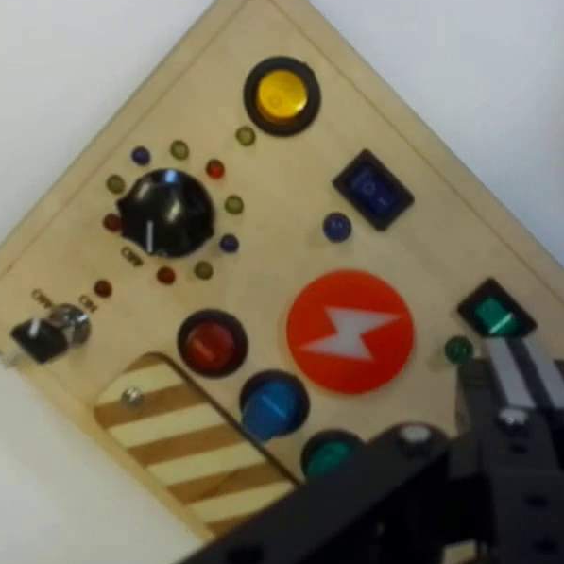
> in this photo, which way does the wooden board located at (457, 243) have to slide to end up at the yellow button: right or left?
Left.
> In the wrist camera image, which vertical direction is the wooden board located at (457, 243) from the yellow button? Reply with down or up.
Down.
